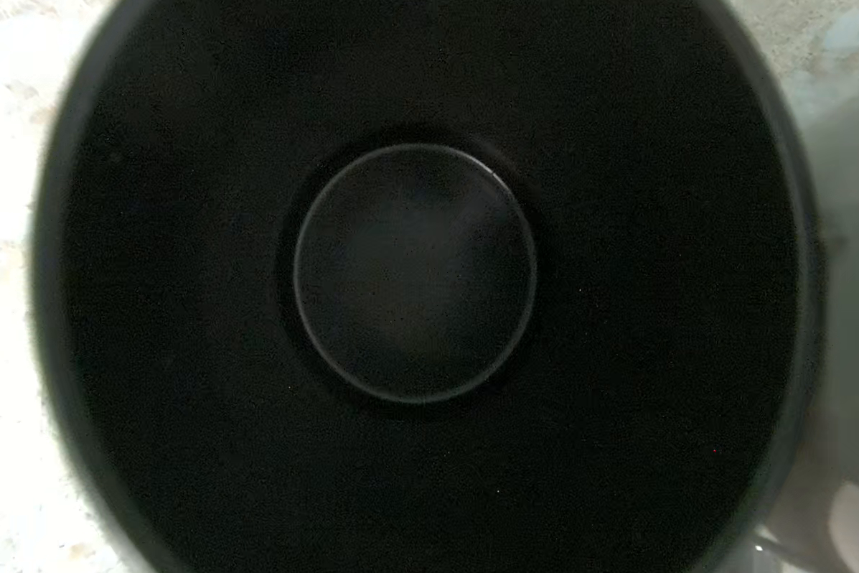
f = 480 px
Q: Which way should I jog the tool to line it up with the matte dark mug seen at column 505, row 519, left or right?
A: Right.
